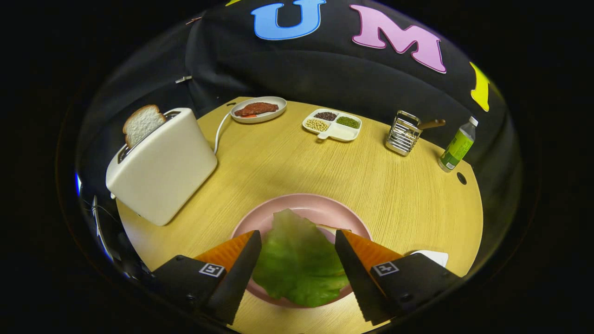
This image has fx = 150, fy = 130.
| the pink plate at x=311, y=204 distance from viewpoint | 9.3 in |
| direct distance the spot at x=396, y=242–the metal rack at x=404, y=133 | 11.5 in |
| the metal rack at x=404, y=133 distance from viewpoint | 12.1 in |
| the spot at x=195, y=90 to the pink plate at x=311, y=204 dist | 39.4 in |
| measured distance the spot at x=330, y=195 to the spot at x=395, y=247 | 6.5 in |
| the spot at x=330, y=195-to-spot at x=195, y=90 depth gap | 13.8 in |
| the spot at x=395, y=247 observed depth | 7.7 in |
